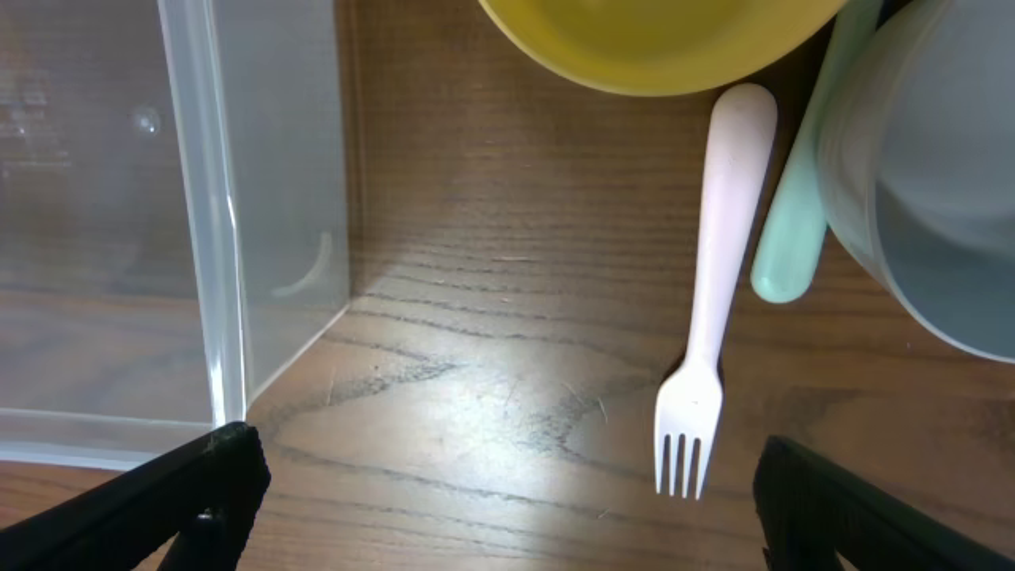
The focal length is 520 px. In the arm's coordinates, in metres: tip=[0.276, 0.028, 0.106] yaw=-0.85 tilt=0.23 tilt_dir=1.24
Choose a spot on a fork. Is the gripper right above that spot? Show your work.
Fork: pixel (741, 132)
Going straight down, the gripper lands at: (538, 301)
Error right in the image ≈ 0.069 m
Error up in the image ≈ 0.066 m
Image right, in the arm's axes = (cos(yaw), sin(yaw)) = (cos(-0.85), sin(-0.85)) = (0.660, -0.751)
Image up, in the arm's axes = (-sin(yaw), cos(yaw)) = (0.751, 0.660)
Move = error right * image right + error up * image up = 0.069 * (0.660, -0.751) + 0.066 * (0.751, 0.660) = (0.095, -0.008) m
New position = tip + move = (0.276, 0.028) + (0.095, -0.008) = (0.371, 0.020) m
Distance to move = sqrt(0.095^2 + (-0.008)^2) = 0.095 m
Lined up (within 0.02 m)? 0.095 >= 0.02, so no
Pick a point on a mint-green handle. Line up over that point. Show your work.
Mint-green handle: pixel (787, 254)
Going straight down, the gripper lands at: (538, 301)
Error right in the image ≈ 0.089 m
Error up in the image ≈ 0.024 m
Image right, in the arm's axes = (cos(yaw), sin(yaw)) = (cos(-0.85), sin(-0.85)) = (0.660, -0.751)
Image up, in the arm's axes = (-sin(yaw), cos(yaw)) = (0.751, 0.660)
Move = error right * image right + error up * image up = 0.089 * (0.660, -0.751) + 0.024 * (0.751, 0.660) = (0.077, -0.051) m
New position = tip + move = (0.276, 0.028) + (0.077, -0.051) = (0.353, -0.023) m
Distance to move = sqrt(0.077^2 + (-0.051)^2) = 0.092 m
Lined up already (within 0.02 m)? 0.092 >= 0.02, so no
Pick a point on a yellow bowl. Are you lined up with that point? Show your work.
Yellow bowl: pixel (628, 46)
Going straight down, the gripper lands at: (538, 301)
Error right in the image ≈ 0.030 m
Error up in the image ≈ 0.095 m
Image right, in the arm's axes = (cos(yaw), sin(yaw)) = (cos(-0.85), sin(-0.85)) = (0.660, -0.751)
Image up, in the arm's axes = (-sin(yaw), cos(yaw)) = (0.751, 0.660)
Move = error right * image right + error up * image up = 0.030 * (0.660, -0.751) + 0.095 * (0.751, 0.660) = (0.091, 0.040) m
New position = tip + move = (0.276, 0.028) + (0.091, 0.040) = (0.367, 0.068) m
Distance to move = sqrt(0.091^2 + 0.040^2) = 0.099 m
Lined up (within 0.02 m)? 0.099 >= 0.02, so no
